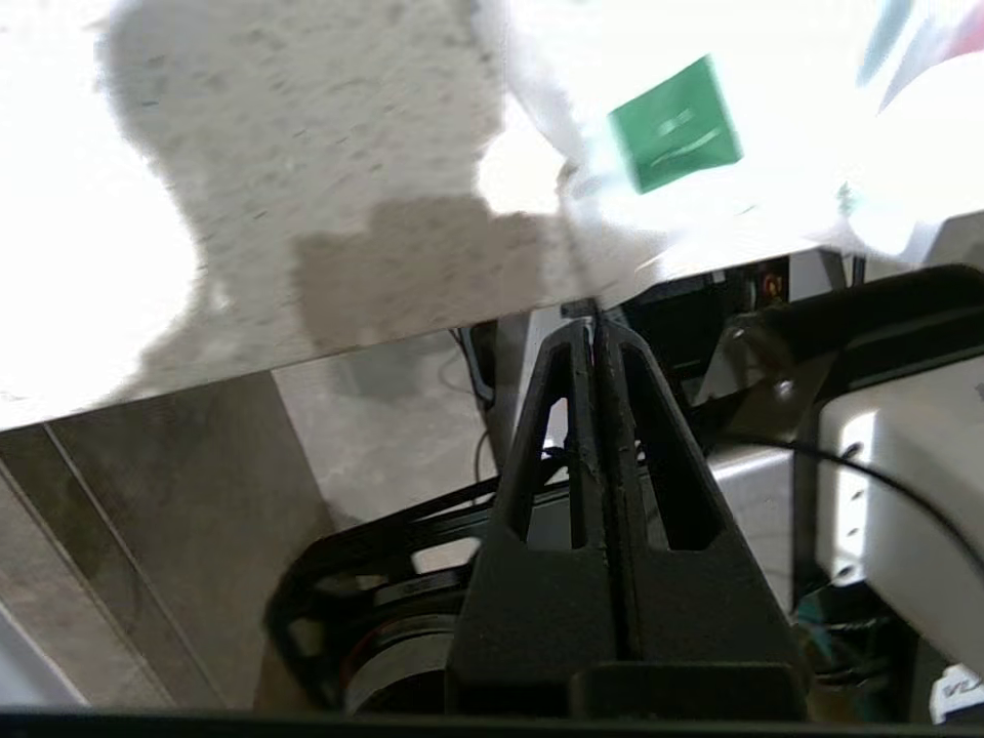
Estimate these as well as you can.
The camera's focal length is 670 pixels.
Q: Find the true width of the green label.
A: 0.029 m
